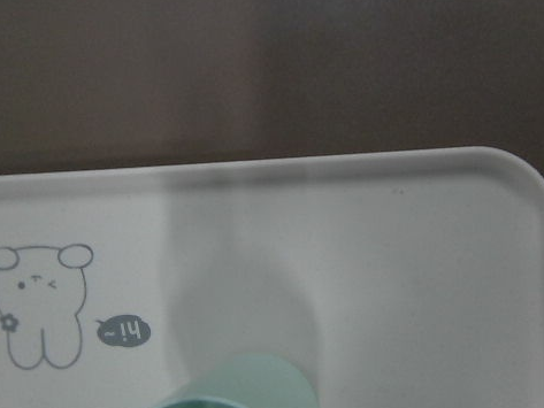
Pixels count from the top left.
Query: From the camera, how far is pixel (104,12) (centimeters)?
Result: 27.1 cm.
Query: Tell me the distance from the viewpoint to pixel (445,38). In centimeters, please.
Result: 24.1 cm.
Query: Depth comparison between pixel (543,261) and pixel (183,158): which is farther?
Result: Pixel (183,158).
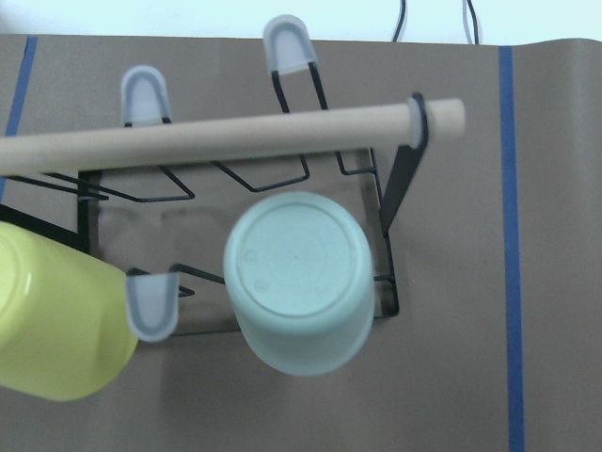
Query: From the camera, how far is pixel (90,351) (centimeters)?
Result: 20.1 cm.
Query: Tell me the distance from the viewpoint to pixel (209,82). In centimeters, please.
Result: 36.1 cm.
Query: Depth comparison between pixel (528,396) and pixel (307,245): which is farther?
Result: Pixel (528,396).
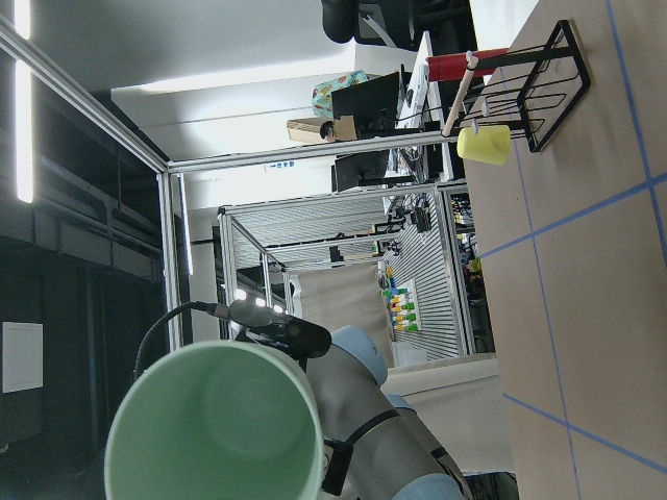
Query: From the camera, how far is pixel (509,340) (centimeters)?
Result: 129.2 cm.
Query: Tell me the distance from the viewpoint to pixel (350,144). In centimeters, please.
Result: 147.6 cm.
Query: Depth comparison between pixel (242,317) and pixel (527,36): which is farther?
Result: Pixel (527,36).
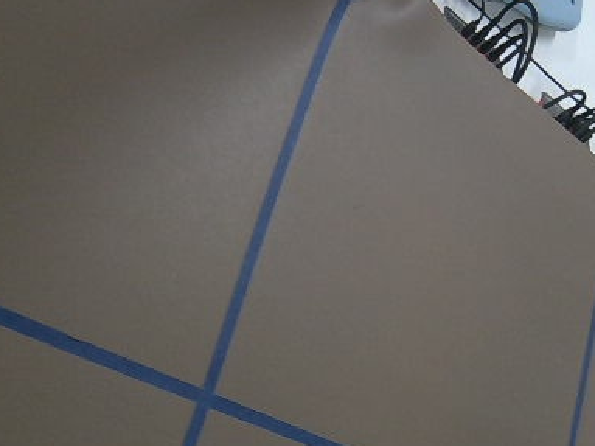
Query: From the camera, how far is pixel (271,128) (centimeters)?
Result: 55.3 cm.
Query: Tell me the distance from the viewpoint to pixel (412,196). In centimeters, please.
Result: 62.2 cm.
Query: Depth comparison between pixel (441,269) and pixel (185,325): which is farther?
Result: Pixel (441,269).
